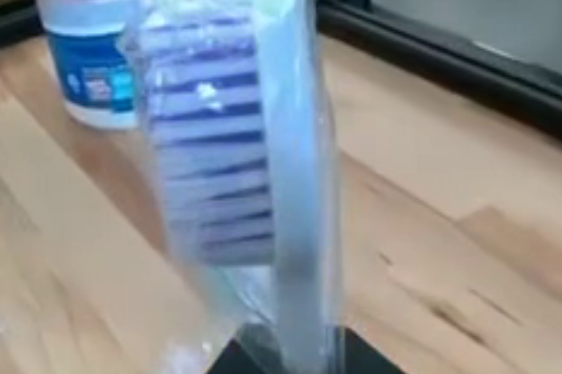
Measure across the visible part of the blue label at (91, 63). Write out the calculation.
True size: about 4.7 cm
Endpoints: (91, 37), (91, 107)
Size in pixels = 107 - 37 = 70 px
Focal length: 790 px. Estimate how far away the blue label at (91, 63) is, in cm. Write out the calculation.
Distance from the camera = focal length * true size / size in pixels = 790 * 4.7 / 70 = 53.0 cm
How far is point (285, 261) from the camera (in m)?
0.080
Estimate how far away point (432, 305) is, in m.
0.353
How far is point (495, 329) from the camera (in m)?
0.335
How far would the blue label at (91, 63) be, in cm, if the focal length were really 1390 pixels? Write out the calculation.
Distance from the camera = focal length * true size / size in pixels = 1390 * 4.7 / 70 = 93.3 cm
